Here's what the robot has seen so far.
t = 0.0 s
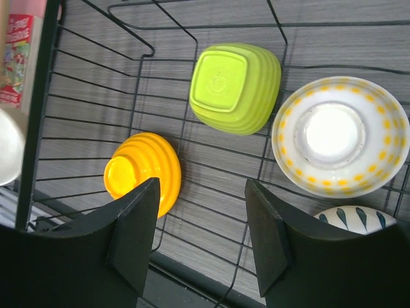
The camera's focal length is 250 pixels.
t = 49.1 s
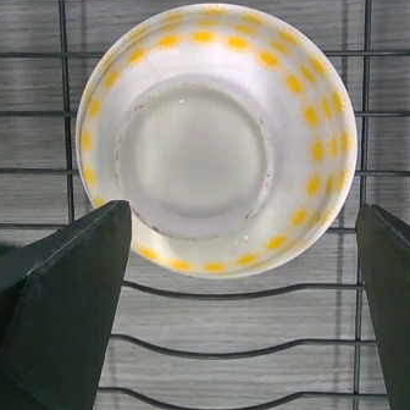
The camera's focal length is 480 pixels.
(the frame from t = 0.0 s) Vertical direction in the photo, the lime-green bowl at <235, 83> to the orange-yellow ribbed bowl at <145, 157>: down.
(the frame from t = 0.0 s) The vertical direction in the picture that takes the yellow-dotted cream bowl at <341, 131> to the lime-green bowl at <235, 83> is up.
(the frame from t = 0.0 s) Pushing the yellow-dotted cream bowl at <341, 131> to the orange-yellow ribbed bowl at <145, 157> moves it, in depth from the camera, farther
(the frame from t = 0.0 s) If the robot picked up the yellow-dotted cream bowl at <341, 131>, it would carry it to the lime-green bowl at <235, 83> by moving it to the left in the frame.
